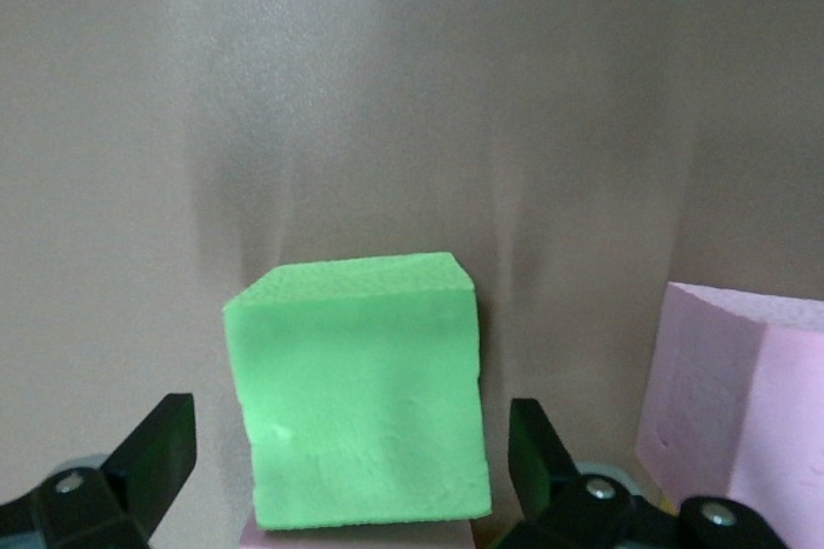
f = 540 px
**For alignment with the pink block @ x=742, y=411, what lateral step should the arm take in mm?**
Right 98mm.

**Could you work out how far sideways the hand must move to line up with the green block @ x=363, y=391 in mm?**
Right 5mm.

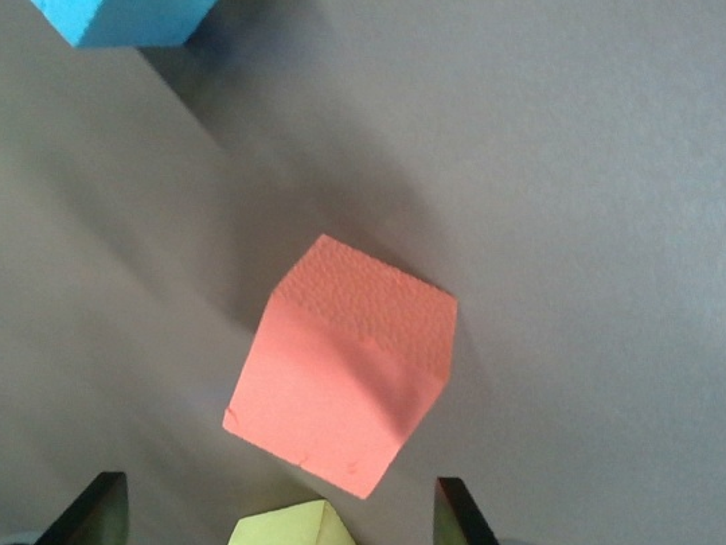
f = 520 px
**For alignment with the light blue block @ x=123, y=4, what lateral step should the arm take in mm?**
Left 42mm.

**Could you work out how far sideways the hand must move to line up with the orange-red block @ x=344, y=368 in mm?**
Right 20mm.

